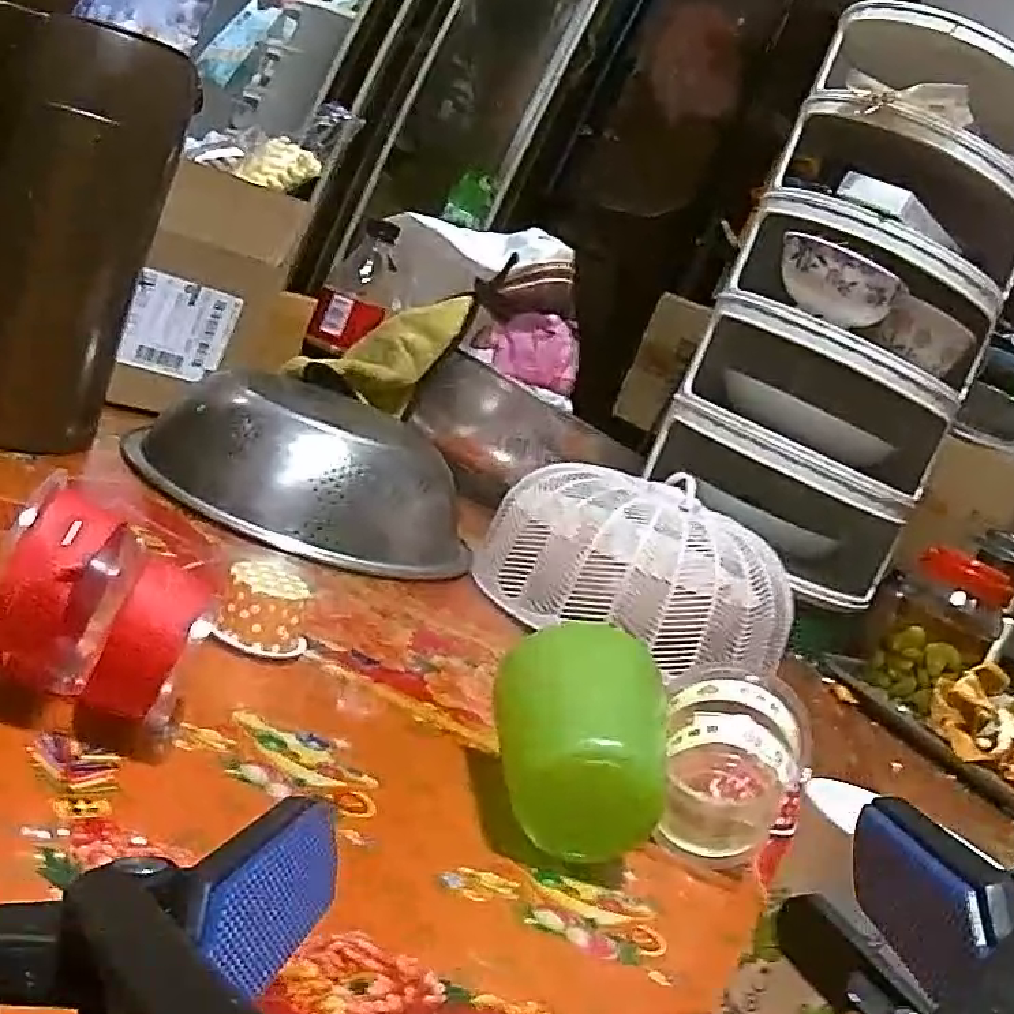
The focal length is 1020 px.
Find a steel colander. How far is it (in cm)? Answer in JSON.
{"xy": [307, 474], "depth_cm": 60.1}
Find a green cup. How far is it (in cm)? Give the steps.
Pixel: (580, 747)
Edges: (498, 743), (666, 743)
Size in the image = 666 - 498 = 168 px
True size ≈ 6.3 cm
Depth = focal length * true size / size in the image = 1020 * 6.3 / 168 = 38.2 cm
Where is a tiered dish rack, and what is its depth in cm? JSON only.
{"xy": [867, 296], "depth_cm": 77.2}
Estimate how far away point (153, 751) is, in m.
0.324
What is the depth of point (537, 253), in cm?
86.8
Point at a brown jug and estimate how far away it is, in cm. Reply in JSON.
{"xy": [34, 228], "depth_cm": 49.3}
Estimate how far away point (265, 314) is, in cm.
76.0
